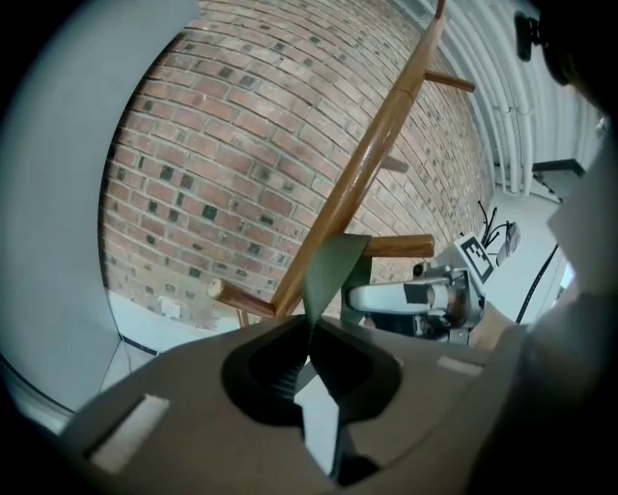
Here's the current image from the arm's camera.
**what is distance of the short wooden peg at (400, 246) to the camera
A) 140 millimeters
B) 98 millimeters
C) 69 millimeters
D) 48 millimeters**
B

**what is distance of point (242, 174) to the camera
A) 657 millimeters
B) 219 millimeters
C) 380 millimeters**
C

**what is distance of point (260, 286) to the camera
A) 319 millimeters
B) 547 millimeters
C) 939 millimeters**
B

